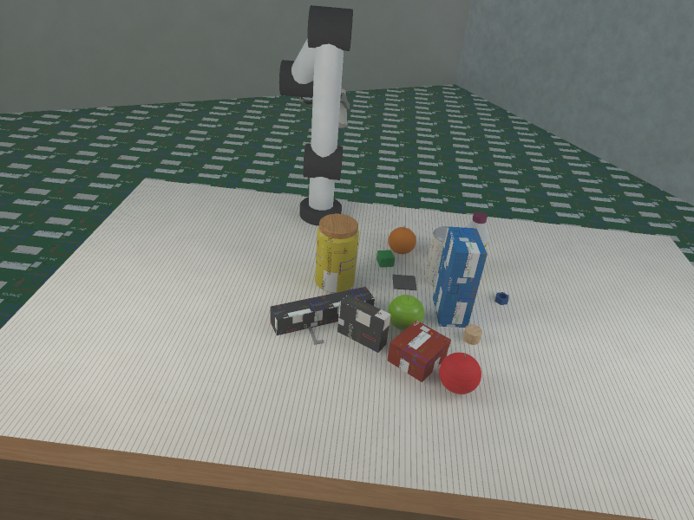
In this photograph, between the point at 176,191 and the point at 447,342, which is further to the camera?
the point at 176,191

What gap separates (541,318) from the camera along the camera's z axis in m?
1.096

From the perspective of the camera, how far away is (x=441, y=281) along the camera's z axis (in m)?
1.046

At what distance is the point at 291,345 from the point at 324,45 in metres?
0.628

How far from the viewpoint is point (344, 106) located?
150.2cm

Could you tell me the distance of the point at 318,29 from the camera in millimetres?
1093

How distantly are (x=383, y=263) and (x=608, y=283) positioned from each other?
51.9 centimetres

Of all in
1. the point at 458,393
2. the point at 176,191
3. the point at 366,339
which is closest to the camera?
the point at 458,393

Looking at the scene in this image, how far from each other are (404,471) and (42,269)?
6.560ft

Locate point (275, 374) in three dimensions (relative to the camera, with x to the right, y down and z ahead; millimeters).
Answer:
(-123, 197, 913)

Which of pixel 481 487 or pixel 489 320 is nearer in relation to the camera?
pixel 481 487

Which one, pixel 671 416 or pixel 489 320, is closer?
pixel 671 416

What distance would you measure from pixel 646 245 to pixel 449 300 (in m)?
0.696

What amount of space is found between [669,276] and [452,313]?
2.013 feet

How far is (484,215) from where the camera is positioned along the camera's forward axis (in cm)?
113.8

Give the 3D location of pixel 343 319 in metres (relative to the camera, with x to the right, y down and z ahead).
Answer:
(-0.007, 0.111, 0.989)

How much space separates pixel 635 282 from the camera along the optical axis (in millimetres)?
1234

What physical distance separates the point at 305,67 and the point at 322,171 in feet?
0.779

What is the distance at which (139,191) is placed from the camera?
4.639 feet

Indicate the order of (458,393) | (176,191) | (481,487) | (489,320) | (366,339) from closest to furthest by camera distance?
1. (481,487)
2. (458,393)
3. (366,339)
4. (489,320)
5. (176,191)

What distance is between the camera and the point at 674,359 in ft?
3.355

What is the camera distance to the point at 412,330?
0.962 meters

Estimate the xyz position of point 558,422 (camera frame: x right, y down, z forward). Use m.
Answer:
(0.347, 0.267, 0.873)
